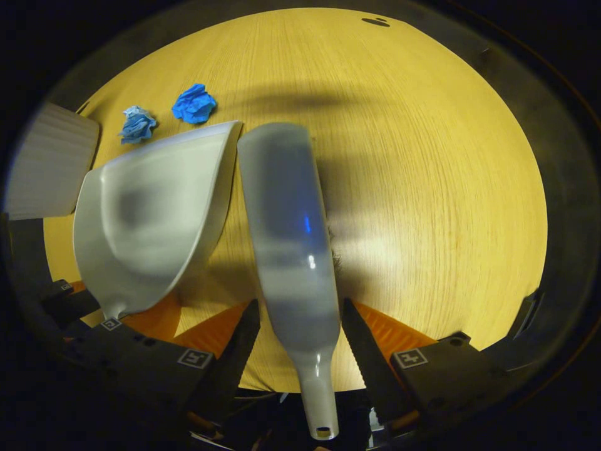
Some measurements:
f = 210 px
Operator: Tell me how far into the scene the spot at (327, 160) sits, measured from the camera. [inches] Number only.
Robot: 5.2
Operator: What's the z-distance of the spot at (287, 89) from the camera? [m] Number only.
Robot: 0.132
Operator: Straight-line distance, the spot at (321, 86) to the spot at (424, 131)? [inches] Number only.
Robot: 3.8
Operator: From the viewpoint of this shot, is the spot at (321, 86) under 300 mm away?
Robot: Yes
